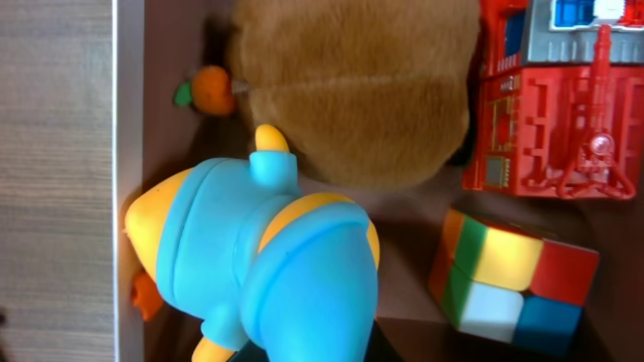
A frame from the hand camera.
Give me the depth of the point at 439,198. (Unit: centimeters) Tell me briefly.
Around 18.8cm.
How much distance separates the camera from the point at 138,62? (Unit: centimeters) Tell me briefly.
I'd say 11.0cm.
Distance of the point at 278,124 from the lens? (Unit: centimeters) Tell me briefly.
12.1cm.
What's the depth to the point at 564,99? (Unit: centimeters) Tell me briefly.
That's 11.4cm.
